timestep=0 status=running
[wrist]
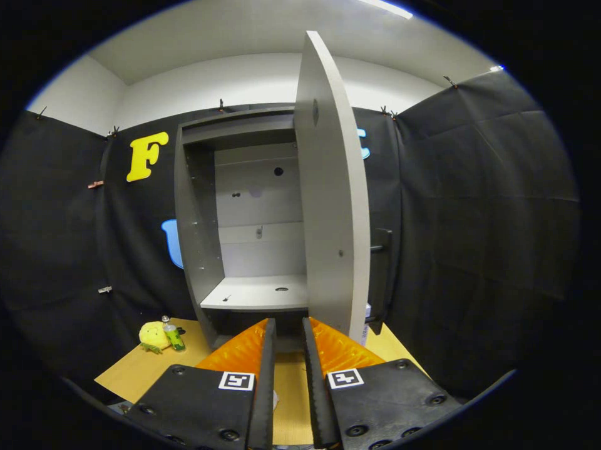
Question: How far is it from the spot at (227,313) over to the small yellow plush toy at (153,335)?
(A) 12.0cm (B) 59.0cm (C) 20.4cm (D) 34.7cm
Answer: D

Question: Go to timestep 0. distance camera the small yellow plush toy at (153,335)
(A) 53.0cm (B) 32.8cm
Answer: A

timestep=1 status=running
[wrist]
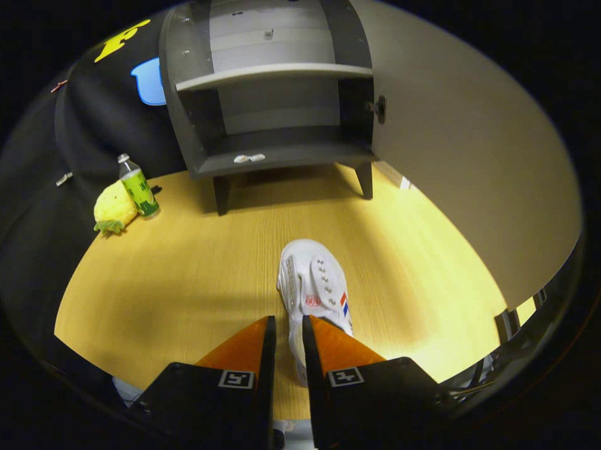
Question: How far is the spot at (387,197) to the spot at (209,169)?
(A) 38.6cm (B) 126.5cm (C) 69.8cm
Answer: A

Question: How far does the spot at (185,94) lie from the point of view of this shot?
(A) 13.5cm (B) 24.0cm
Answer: B

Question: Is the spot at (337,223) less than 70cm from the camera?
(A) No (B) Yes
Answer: B

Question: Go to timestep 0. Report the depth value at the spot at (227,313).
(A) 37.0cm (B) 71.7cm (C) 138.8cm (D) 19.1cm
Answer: B

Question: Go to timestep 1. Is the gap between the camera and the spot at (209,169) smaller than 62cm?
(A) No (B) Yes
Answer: B

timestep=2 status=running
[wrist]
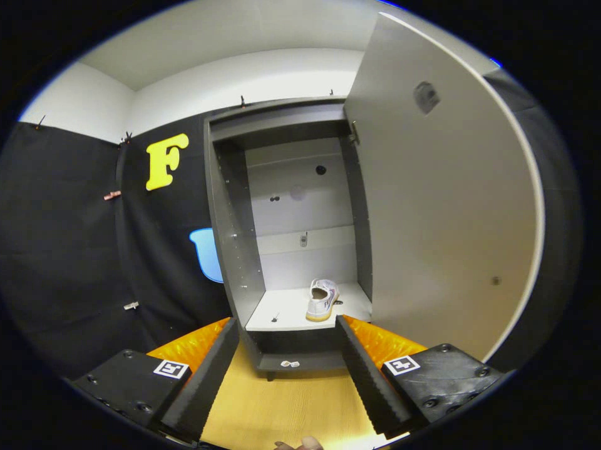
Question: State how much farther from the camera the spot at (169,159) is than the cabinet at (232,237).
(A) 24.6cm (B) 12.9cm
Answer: A

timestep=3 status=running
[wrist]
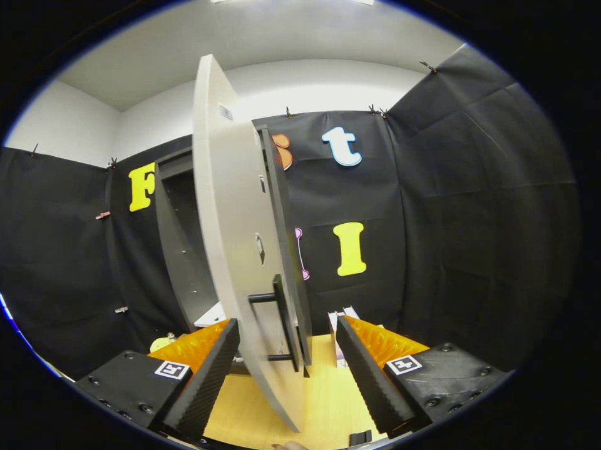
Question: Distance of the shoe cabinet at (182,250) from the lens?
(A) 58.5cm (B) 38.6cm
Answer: A

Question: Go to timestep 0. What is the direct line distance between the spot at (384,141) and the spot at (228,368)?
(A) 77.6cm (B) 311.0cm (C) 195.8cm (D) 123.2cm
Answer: D

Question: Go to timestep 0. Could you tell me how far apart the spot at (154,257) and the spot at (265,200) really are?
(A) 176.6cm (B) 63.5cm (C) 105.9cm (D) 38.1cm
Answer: B

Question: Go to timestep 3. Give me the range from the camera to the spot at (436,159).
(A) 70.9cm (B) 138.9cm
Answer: A

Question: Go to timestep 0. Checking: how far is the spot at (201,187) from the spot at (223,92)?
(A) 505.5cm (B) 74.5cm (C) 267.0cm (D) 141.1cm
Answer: B

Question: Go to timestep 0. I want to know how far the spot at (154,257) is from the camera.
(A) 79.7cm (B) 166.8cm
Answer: A

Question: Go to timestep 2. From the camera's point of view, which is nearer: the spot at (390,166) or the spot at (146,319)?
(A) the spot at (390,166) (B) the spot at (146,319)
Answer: A

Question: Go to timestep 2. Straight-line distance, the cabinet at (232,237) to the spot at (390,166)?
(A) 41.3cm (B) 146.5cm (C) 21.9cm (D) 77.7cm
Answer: A

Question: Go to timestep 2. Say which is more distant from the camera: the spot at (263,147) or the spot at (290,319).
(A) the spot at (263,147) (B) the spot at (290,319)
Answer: A

